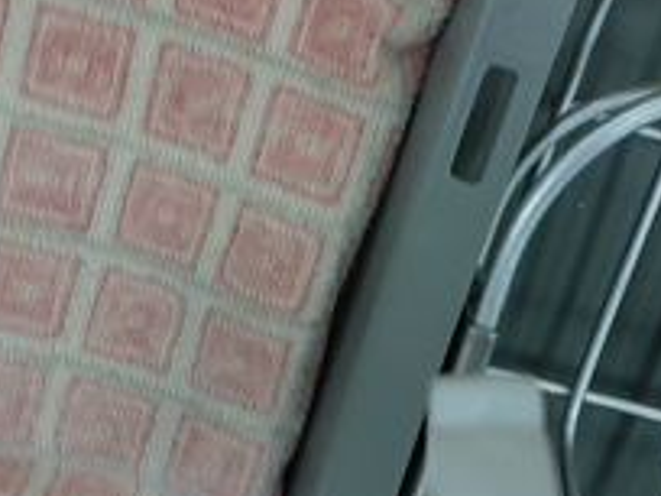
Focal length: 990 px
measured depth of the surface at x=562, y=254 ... 27.3cm
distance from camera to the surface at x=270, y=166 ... 18.5cm
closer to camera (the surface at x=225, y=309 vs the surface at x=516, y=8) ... the surface at x=516, y=8
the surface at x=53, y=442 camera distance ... 20.6cm
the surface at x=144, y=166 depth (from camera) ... 19.1cm
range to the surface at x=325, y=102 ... 18.2cm
